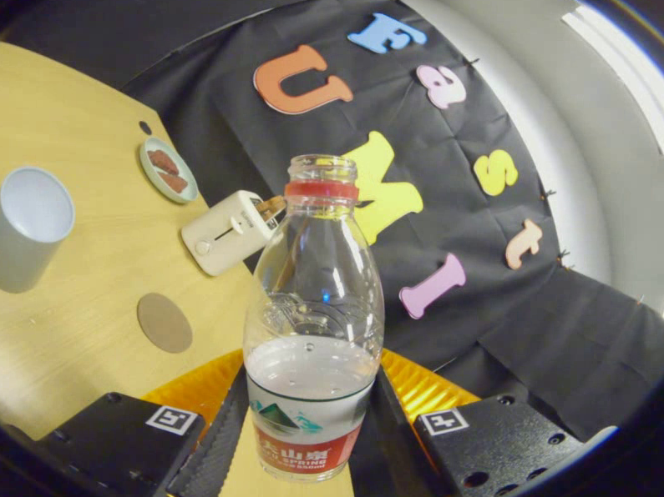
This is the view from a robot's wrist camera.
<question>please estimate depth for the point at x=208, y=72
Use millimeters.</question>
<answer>roughly 692 mm</answer>
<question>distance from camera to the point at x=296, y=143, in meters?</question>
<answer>roughly 0.818 m</answer>
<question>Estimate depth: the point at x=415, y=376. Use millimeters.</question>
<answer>roughly 105 mm</answer>
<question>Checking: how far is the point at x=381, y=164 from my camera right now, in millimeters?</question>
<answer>roughly 891 mm</answer>
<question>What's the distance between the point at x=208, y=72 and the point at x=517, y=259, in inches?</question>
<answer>roughly 61.8 in</answer>
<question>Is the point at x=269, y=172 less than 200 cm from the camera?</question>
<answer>yes</answer>
